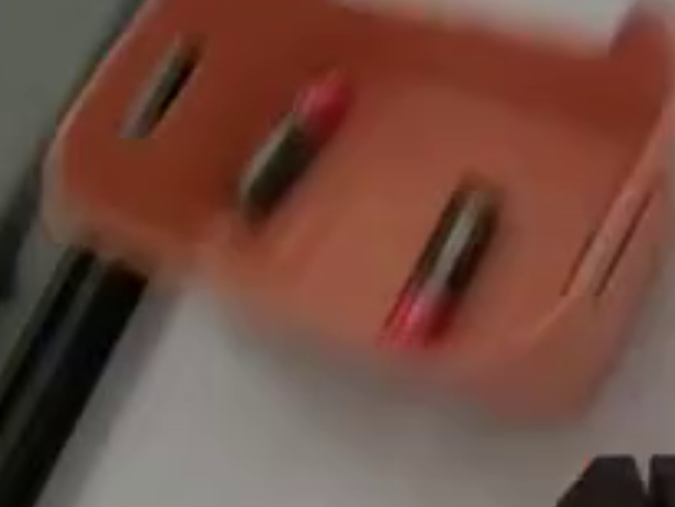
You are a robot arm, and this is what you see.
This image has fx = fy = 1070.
I'd like to know the distance between the orange bin at (367, 179) and the surface at (498, 271). Report lengths in m. Return JSON.
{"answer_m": 0.055}
What is the distance between the camera and the orange bin at (367, 179), in m? Return JSON.
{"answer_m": 0.319}
camera to the surface at (498, 271) distance pls
Report lengths in m. Return JSON.
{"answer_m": 0.285}
The surface at (324, 390) is less than 0.5 metres from camera, true? Return JSON.
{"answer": true}
Guess how far the surface at (561, 376) is from the lens. Report lengths in m. Return JSON.
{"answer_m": 0.241}
please estimate depth for the surface at (14, 14)
Report lengths in m. Return JSON.
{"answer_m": 1.968}
